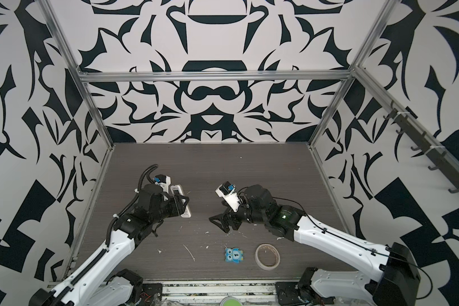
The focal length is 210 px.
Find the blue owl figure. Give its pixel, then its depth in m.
(235, 254), 0.829 m
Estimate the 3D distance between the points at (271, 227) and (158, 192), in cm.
32.2
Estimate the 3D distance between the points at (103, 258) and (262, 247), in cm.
60.4
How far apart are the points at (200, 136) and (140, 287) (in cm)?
81.2
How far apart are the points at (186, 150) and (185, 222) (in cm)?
46.7
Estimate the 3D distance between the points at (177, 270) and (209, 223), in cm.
24.8
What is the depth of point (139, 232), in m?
0.557
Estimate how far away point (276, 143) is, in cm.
127.0
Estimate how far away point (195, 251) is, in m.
0.857
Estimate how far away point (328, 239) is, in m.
0.490
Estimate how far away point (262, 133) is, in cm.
123.3
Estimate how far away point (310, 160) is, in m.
1.200
